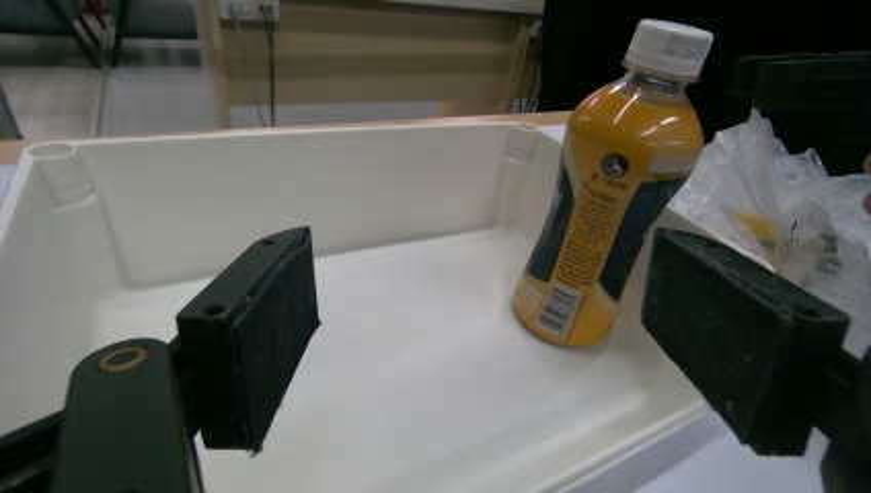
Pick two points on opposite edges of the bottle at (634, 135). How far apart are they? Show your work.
Actual size ≈ 16.5 cm
Opposite edges: (535, 335), (689, 27)
Size in pixels = √((689 - 535)² + (335 - 27)²) = 344 px
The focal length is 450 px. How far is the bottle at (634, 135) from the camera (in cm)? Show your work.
Distance from the camera = focal length · actual size / size in pixels = 450 · 16.5 / 344 = 21.6 cm
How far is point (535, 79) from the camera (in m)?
1.886
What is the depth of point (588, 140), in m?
0.199
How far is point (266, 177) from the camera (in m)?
0.257
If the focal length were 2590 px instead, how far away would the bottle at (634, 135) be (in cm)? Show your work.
Distance from the camera = focal length · actual size / size in pixels = 2590 · 16.5 / 344 = 124.2 cm
